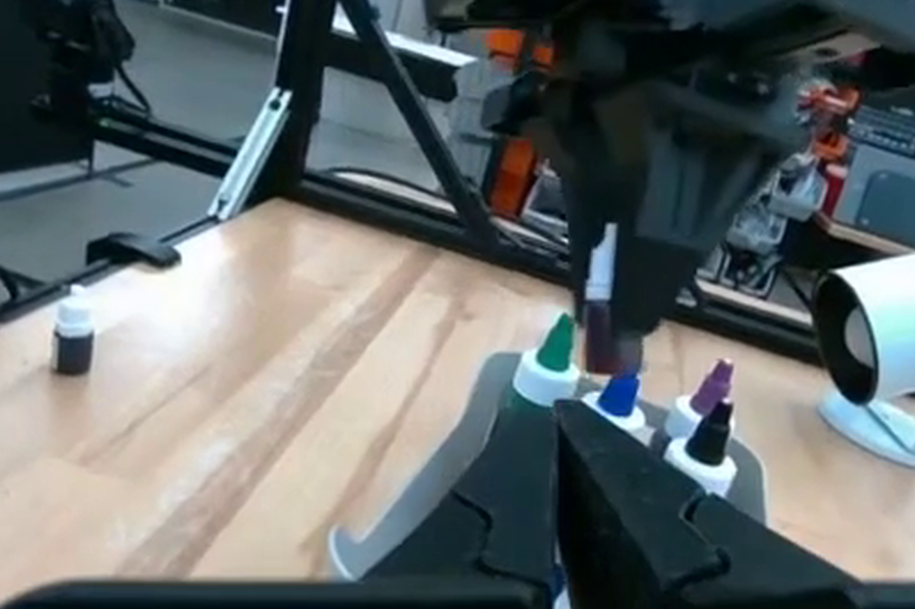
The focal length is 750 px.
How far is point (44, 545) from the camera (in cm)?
28.9
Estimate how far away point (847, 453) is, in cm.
56.7
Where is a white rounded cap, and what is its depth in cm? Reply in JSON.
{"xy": [534, 375], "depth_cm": 32.5}
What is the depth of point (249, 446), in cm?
38.1
